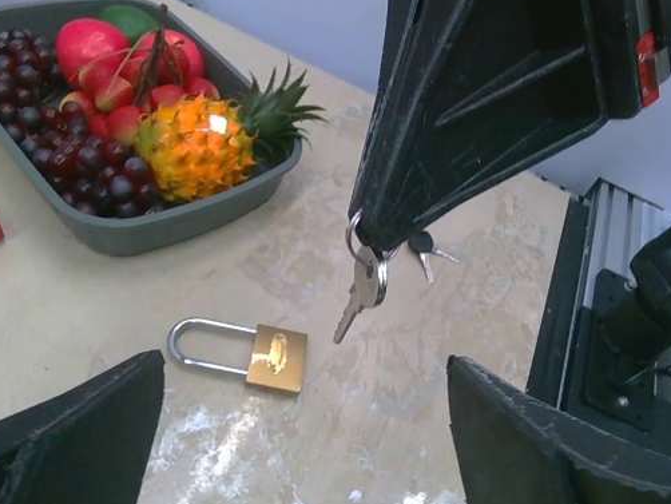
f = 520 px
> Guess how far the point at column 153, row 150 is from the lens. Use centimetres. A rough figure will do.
46 cm.
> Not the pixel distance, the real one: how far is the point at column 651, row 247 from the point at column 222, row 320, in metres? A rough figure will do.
~0.39 m
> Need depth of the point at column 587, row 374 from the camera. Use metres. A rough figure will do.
Maybe 0.50 m.
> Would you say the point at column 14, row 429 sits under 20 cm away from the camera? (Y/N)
Y
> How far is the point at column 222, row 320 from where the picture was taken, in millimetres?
It's about 456 mm away.
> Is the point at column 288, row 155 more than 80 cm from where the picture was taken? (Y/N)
N
